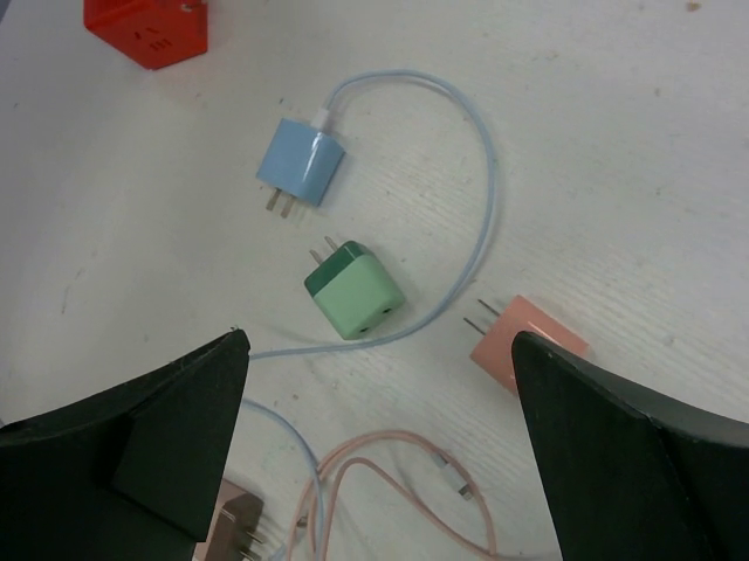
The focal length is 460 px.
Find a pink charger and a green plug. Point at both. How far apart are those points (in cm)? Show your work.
Pink charger: at (521, 316), depth ≈ 22.6 cm
Green plug: at (349, 286), depth ≈ 25.9 cm
Offset in the image plane ≈ 8.8 cm
Depth offset = 25.9 - 22.6 = 3.3 cm
Straight-line distance = sqrt(offset in the image plane^2 + depth offset^2) = sqrt(8.8^2 + 3.3^2) = 9.4 cm
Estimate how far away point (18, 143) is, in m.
0.423
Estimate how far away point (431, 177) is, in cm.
27.6
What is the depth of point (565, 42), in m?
0.257
